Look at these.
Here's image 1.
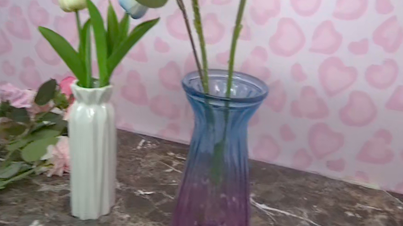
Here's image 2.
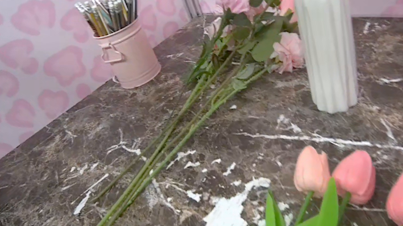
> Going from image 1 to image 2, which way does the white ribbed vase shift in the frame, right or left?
right
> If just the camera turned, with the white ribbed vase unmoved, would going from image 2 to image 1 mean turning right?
yes
